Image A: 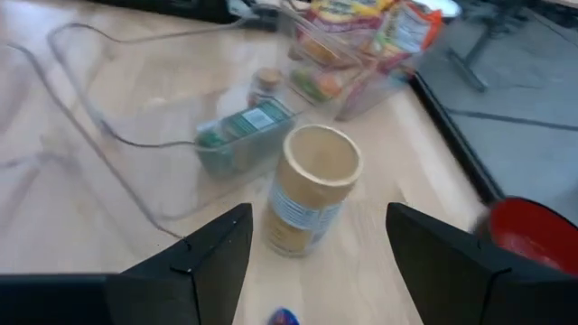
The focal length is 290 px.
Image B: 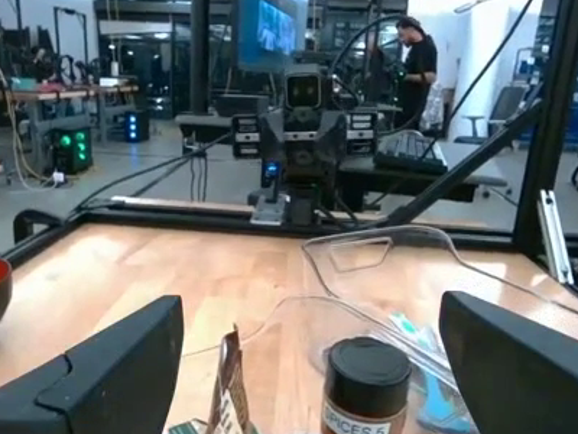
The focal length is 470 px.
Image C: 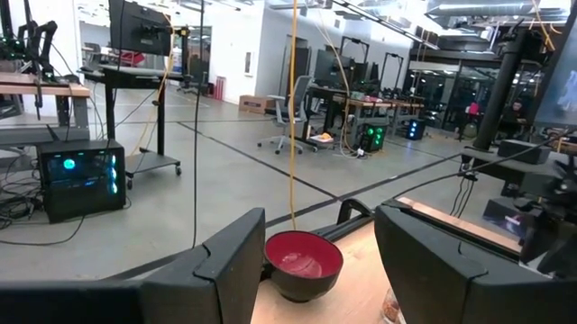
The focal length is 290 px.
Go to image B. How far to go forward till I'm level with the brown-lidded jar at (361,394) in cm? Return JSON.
{"answer_cm": 9.6}

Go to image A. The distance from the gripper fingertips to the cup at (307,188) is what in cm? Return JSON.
{"answer_cm": 9.3}

